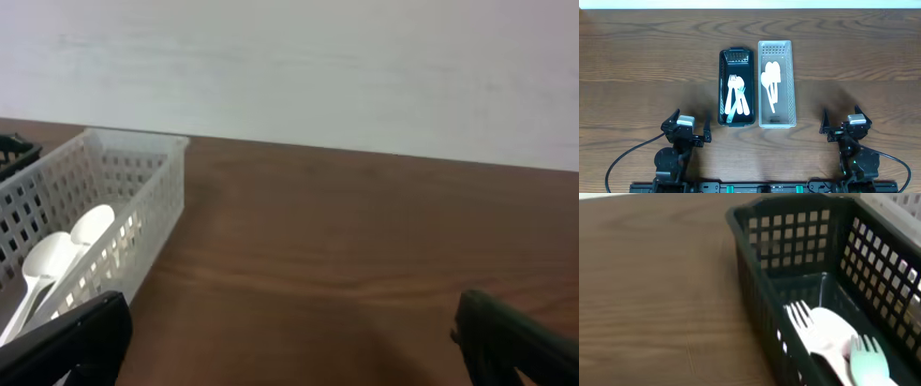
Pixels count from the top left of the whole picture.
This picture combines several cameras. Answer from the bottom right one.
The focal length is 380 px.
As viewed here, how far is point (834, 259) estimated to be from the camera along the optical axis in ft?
1.330

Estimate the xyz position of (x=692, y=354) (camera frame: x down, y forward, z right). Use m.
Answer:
(0.056, 0.323, -0.050)

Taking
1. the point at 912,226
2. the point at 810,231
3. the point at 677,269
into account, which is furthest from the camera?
the point at 677,269

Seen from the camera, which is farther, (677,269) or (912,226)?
(677,269)

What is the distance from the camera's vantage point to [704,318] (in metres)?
0.360

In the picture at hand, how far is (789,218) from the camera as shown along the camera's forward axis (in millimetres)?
383

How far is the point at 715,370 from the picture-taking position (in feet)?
1.022

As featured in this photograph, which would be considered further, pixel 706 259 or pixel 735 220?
pixel 706 259

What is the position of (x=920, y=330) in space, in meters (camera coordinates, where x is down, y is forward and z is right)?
(0.030, 0.304, 0.124)

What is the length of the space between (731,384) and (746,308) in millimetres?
92

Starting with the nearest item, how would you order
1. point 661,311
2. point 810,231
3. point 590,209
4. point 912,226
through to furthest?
point 912,226 → point 661,311 → point 810,231 → point 590,209

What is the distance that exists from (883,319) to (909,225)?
81 millimetres

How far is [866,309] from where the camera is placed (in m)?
0.364

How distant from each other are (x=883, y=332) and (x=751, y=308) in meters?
0.114

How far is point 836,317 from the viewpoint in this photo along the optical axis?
34.0cm

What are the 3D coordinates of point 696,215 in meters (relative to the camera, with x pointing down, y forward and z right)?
(-0.102, 0.524, -0.076)

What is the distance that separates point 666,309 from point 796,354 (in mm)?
177

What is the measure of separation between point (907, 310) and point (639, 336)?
0.223 m

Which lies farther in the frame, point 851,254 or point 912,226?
point 851,254

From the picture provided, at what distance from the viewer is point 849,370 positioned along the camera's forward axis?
0.298m

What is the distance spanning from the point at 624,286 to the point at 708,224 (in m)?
0.160

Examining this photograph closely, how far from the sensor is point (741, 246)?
0.314 metres

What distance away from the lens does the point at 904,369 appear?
320 millimetres
